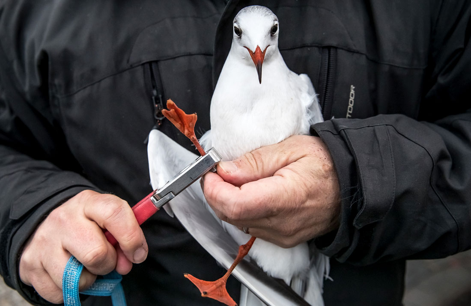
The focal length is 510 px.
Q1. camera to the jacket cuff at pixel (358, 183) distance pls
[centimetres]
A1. The jacket cuff at pixel (358, 183) sits about 44.8 cm away.

